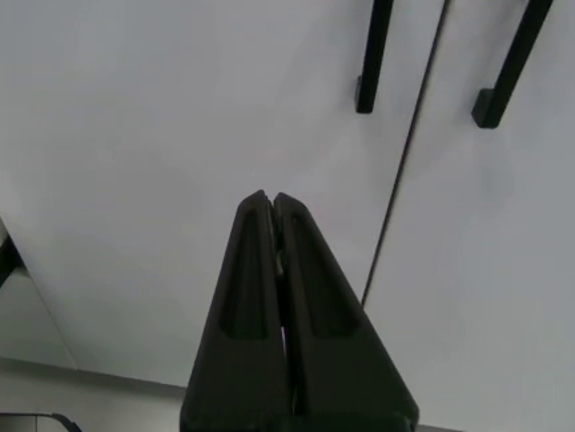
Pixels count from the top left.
Need depth of the surface at column 509, row 150 from the camera. Measure in millimeters. Reply in plain English.
I'd say 304 millimeters.
How far does the camera sit from the surface at column 415, row 42 (millimeters)? Reply in plain English.
It's about 262 millimeters away.
the depth at the surface at column 140, row 183 (millimeters)? Reply in plain English.
It's roughly 357 millimeters from the lens.
How far away from the viewer does the surface at column 405, row 66 sit (millimeters)? Reply in plain English.
Roughly 271 millimeters from the viewpoint.
I need the depth offset of the surface at column 148, row 290 relative to the surface at column 517, row 148, please. Measure in millimeters. Reply in plain English.
Depth difference is 152 millimeters.
How far off is the surface at column 364, row 75 from whoever took this picture (millimeters)? Reply in plain English.
About 257 millimeters.
